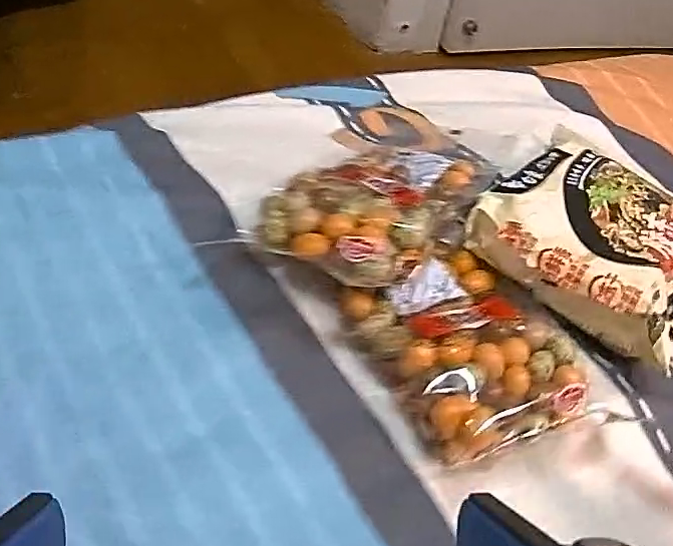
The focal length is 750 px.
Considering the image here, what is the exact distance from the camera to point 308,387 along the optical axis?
0.36m

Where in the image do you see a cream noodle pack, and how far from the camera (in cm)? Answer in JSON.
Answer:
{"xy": [605, 241], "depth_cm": 39.8}

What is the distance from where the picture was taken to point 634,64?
2.186ft

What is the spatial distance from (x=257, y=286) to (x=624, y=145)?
31.7 cm

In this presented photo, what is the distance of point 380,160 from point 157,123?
15.6 cm

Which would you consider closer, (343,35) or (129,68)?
(129,68)

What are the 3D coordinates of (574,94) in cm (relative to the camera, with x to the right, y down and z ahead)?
(19.8, -14.8, 58.6)

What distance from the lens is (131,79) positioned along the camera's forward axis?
1.26 metres

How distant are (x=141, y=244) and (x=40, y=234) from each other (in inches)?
2.31

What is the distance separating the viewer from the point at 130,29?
4.525 feet

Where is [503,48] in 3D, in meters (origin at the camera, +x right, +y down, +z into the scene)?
(0.362, -0.479, 1.523)

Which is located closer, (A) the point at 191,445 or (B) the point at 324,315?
(A) the point at 191,445

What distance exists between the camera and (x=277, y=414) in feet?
1.13

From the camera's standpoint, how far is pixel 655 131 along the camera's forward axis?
56.6 centimetres

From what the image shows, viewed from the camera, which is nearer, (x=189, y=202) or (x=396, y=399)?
(x=396, y=399)

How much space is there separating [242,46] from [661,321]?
117.8 centimetres

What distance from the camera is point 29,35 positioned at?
131.7cm

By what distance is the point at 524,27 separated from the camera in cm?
150.2
